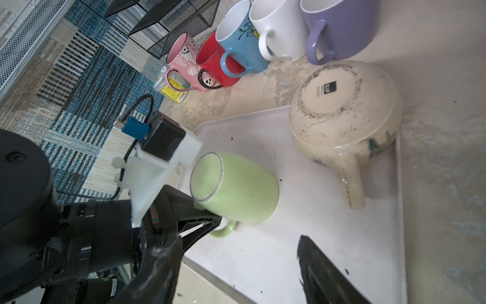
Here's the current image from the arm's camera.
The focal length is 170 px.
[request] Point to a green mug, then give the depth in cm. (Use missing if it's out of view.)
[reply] <237, 184>, 19.6 centimeters
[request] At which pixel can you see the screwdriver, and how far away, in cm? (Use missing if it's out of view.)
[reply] missing
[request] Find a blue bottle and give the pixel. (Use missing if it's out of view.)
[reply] missing
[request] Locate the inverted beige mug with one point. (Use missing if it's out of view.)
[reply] <342, 118>
